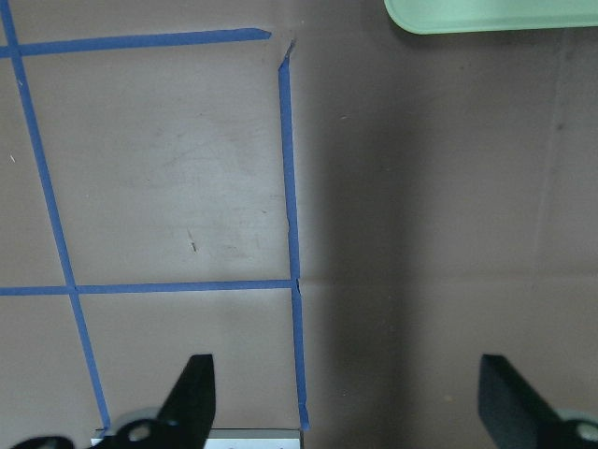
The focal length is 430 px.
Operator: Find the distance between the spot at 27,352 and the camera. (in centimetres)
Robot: 48.6cm
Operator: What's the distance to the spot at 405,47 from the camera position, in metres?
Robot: 0.369m
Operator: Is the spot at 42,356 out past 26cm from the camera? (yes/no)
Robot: Yes
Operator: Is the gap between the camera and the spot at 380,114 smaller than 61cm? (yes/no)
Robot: Yes
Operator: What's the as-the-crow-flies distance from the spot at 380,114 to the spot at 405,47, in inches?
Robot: 2.3in
